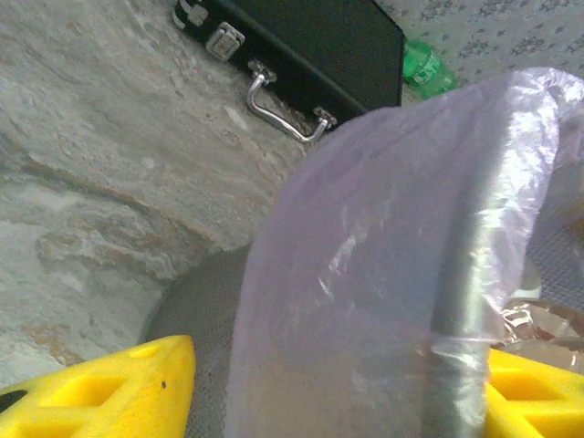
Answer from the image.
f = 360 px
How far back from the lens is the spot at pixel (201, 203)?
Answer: 341 mm
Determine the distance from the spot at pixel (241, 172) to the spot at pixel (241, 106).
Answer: 77 mm
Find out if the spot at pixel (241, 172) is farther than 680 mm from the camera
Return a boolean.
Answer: False
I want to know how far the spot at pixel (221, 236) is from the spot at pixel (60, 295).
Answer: 139 mm
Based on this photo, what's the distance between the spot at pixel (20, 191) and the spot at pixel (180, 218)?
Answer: 118 mm
